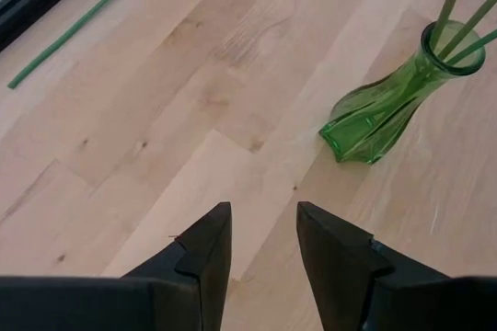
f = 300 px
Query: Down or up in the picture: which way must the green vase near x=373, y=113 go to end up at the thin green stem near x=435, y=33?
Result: Up.
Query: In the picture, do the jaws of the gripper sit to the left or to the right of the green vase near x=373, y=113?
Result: Left.
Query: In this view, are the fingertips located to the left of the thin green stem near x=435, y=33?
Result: Yes.
